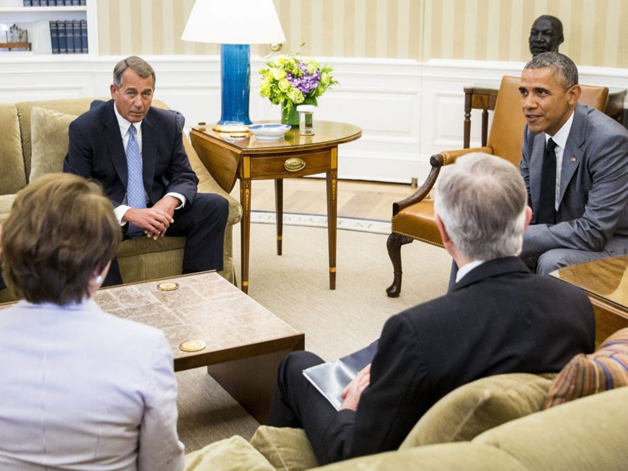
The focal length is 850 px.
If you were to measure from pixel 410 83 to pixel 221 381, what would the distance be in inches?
143

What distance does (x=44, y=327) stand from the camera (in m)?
1.43

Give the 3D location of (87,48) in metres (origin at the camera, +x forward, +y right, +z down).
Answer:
(6.43, -1.70, -1.41)

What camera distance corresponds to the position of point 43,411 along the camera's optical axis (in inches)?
55.4

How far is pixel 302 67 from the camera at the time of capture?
4.20 m

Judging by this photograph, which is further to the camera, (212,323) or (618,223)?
(618,223)

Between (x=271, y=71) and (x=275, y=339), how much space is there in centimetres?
192

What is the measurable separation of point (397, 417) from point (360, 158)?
498 centimetres

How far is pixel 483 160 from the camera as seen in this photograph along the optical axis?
1.65m

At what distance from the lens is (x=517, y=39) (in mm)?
5859

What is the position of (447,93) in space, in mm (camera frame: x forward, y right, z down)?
(6121, 959, -1016)

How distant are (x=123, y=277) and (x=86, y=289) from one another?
2271 mm

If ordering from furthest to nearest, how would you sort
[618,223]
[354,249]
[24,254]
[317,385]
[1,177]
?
1. [354,249]
2. [1,177]
3. [618,223]
4. [317,385]
5. [24,254]

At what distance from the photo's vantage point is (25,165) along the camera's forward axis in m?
3.99

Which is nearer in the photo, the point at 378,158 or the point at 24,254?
the point at 24,254

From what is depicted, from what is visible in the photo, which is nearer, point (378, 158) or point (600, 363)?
point (600, 363)

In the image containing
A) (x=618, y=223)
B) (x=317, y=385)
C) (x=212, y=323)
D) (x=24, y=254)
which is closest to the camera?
(x=24, y=254)

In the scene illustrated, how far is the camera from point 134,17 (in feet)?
20.9

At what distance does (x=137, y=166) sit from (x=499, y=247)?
241cm

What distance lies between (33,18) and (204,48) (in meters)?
1.30

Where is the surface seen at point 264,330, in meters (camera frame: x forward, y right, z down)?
(2.72, -0.16, 0.30)

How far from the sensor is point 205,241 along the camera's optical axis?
3.75m

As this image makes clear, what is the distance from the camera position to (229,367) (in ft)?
10.2
